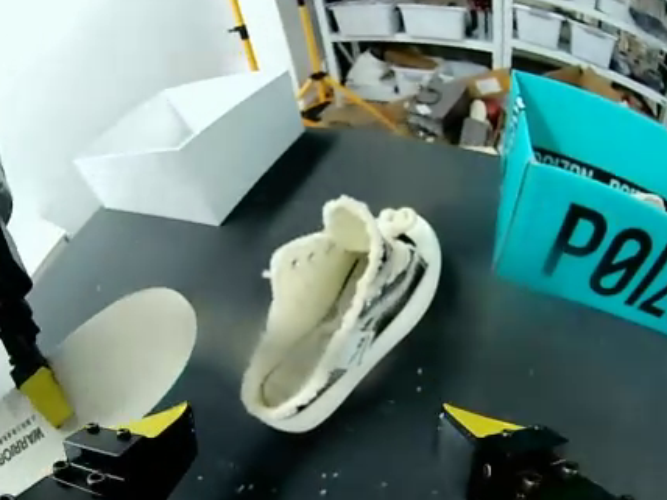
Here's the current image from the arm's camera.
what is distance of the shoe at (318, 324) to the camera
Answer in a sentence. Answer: The picture puts the shoe at (318, 324) at a depth of 30.2 centimeters.
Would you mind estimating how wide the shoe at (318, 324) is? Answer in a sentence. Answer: The shoe at (318, 324) is approximately 13.2 centimeters in width.
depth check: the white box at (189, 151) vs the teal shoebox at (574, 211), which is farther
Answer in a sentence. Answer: Of the white box at (189, 151) and the teal shoebox at (574, 211), the one with the larger depth is the white box.
